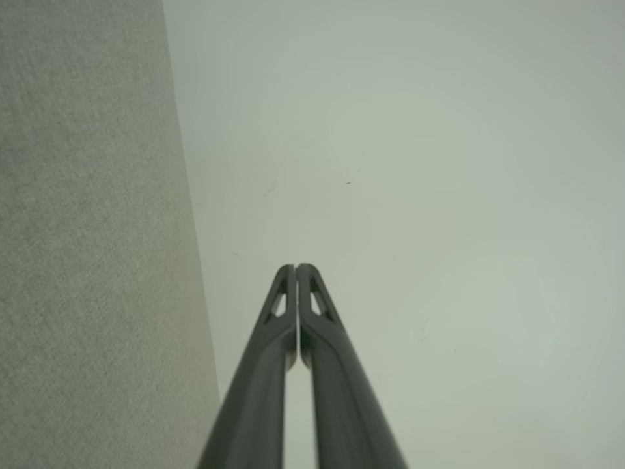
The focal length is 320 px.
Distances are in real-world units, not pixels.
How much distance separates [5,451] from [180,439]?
0.767 feet

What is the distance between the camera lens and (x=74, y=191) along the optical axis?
0.541 feet

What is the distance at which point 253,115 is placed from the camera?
599 mm

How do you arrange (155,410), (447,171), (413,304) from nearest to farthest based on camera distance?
1. (155,410)
2. (447,171)
3. (413,304)

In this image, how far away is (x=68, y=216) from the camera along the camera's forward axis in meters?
0.160

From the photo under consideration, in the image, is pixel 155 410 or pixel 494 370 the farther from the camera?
pixel 494 370

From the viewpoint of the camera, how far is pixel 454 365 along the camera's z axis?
0.937m

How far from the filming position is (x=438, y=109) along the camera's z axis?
62.8cm

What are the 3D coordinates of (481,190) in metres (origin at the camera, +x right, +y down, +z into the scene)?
(0.363, -0.094, 0.709)

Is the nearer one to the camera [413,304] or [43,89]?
[43,89]

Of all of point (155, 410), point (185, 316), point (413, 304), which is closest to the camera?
point (155, 410)

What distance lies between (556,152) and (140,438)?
84.4 centimetres

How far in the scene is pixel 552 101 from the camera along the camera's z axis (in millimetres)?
632

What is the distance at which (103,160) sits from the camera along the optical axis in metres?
0.193

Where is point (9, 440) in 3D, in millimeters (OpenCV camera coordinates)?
(-134, 91, 120)

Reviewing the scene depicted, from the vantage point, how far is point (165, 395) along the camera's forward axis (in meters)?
0.282

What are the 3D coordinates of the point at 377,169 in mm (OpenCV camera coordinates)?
(134, -134, 670)

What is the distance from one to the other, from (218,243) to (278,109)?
31.6cm

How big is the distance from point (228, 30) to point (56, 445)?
23.63 inches

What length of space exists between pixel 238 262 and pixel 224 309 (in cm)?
14.5

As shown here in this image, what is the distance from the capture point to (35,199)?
0.455ft

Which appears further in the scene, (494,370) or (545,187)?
(494,370)

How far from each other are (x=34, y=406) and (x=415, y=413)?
3.656ft
